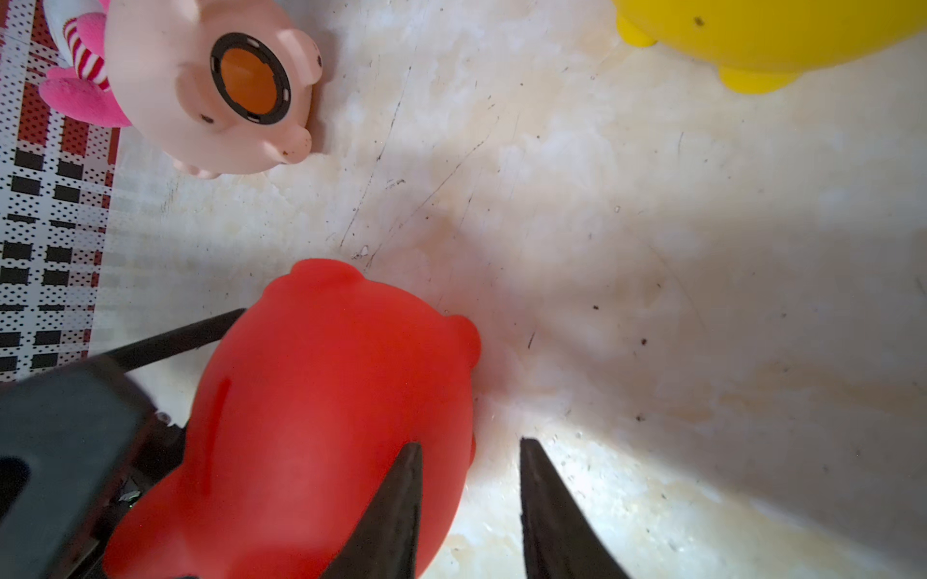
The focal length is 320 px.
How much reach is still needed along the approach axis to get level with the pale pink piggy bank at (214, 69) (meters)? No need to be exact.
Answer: Something like 0.14 meters.
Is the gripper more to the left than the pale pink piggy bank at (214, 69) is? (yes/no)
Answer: No
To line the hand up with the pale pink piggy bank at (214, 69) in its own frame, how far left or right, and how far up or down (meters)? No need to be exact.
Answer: You'd move 0.14 meters left and 0.11 meters up.
